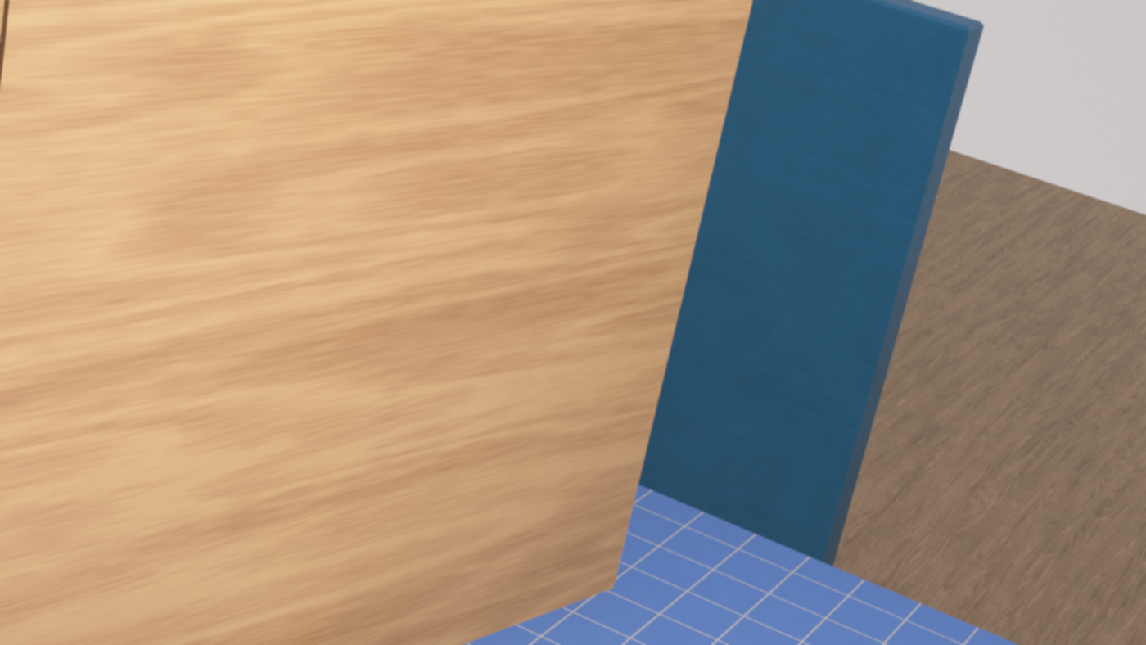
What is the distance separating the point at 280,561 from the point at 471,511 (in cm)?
14.8

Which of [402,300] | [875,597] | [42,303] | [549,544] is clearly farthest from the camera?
[875,597]

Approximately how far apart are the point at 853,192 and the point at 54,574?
4.961ft

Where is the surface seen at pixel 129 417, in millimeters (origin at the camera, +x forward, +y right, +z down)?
(1009, -212, 46)

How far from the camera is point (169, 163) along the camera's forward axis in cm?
96.4

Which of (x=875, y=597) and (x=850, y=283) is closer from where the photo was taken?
(x=875, y=597)

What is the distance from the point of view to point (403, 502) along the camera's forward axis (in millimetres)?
1192

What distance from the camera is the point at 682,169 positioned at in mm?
1265

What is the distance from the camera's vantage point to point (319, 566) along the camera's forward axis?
1.160 m

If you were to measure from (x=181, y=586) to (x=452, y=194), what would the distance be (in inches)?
9.75

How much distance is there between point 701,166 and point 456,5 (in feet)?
0.864

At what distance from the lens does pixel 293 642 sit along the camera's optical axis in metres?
1.169

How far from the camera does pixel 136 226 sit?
964 millimetres

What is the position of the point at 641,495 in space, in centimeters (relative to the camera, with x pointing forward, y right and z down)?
(153.4, 5.0, 12.6)

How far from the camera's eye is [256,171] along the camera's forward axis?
39.62 inches

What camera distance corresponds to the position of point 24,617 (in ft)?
3.312

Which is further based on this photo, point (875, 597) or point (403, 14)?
point (875, 597)

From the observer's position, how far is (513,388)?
4.026ft

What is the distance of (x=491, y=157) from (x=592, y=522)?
0.311m

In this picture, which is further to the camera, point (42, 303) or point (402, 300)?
point (402, 300)

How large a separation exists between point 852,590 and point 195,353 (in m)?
0.603

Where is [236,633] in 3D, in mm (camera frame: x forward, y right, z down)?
(1130, -180, 166)

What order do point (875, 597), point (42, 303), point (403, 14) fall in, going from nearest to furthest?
1. point (42, 303)
2. point (403, 14)
3. point (875, 597)
